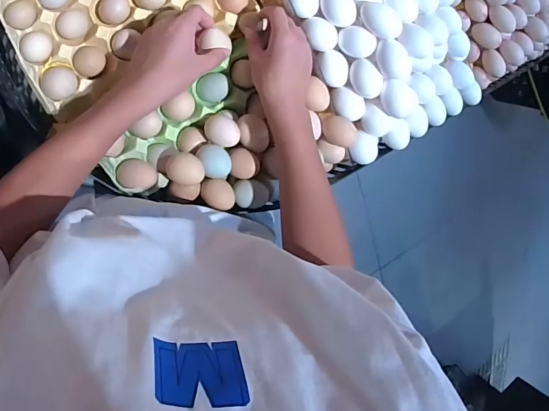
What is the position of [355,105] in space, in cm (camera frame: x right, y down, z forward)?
(10.9, -12.7, 54.3)

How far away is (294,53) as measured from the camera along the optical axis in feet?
1.499

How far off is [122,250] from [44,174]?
0.116m

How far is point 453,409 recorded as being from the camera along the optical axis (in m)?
0.214

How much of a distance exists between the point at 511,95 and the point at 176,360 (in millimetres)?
2038

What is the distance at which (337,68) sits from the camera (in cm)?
53.2

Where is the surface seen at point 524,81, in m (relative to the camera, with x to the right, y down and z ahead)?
(1.270, -0.594, 1.805)

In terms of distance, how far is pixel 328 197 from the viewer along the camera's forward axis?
0.466 meters

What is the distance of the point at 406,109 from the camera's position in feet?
1.778

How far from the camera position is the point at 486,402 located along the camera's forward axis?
2.069m

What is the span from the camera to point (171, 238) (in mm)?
363

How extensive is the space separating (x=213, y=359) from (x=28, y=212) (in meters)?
0.215

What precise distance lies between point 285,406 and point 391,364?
6.7cm

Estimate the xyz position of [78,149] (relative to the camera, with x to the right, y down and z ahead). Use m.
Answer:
(-0.172, -0.052, 0.353)

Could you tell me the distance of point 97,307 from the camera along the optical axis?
236 millimetres

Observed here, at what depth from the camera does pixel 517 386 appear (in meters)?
2.345
